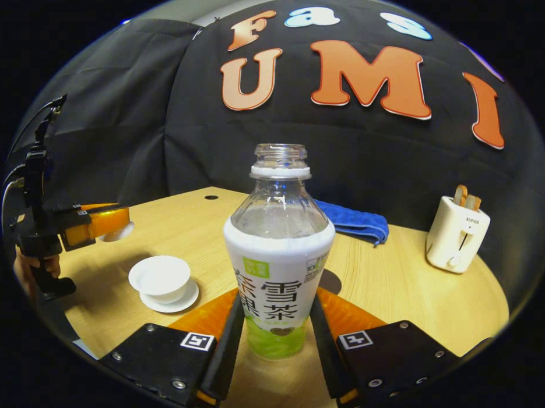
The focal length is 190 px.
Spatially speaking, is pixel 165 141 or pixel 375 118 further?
pixel 165 141

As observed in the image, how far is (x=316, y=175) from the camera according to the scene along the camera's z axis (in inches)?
22.81

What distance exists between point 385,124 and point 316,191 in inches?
12.98

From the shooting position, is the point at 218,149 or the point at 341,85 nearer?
the point at 341,85

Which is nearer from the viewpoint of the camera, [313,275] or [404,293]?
[313,275]

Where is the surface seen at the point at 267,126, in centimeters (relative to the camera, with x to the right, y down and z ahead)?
(-1.8, -30.1, 58.8)

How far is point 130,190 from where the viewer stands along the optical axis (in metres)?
0.774

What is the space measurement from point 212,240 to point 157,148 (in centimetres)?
72.1

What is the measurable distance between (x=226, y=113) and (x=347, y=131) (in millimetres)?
459

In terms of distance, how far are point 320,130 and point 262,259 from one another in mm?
542

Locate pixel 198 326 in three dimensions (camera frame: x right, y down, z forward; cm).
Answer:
(-4.2, 7.8, 7.8)

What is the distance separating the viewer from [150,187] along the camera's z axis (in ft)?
2.651

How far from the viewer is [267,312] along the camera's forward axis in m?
0.090

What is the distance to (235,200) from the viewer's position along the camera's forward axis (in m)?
0.665

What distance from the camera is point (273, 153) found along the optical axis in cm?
8.6

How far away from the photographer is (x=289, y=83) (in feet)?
1.618

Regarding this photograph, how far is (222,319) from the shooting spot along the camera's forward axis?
0.091 metres
